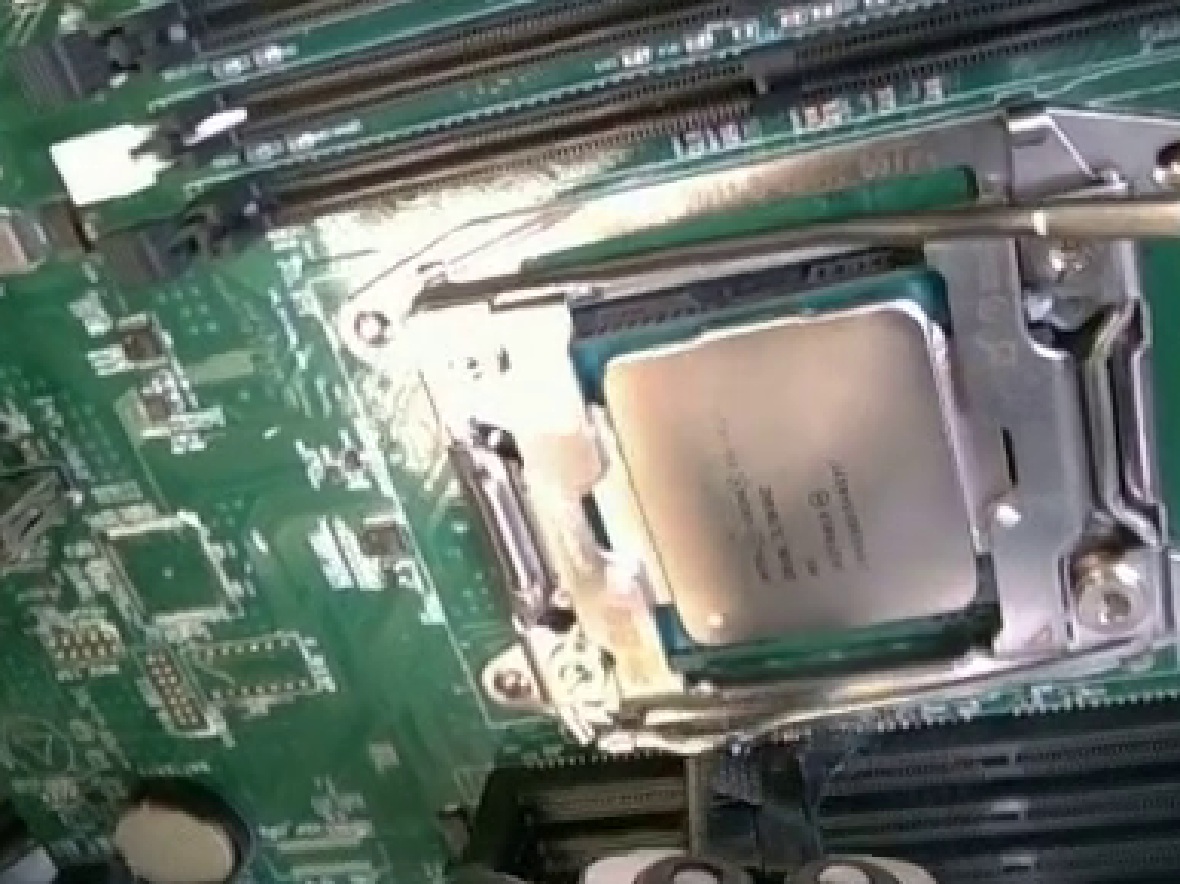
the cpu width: 4 centimeters
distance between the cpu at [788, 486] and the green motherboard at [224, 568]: 8 centimeters
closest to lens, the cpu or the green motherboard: the cpu
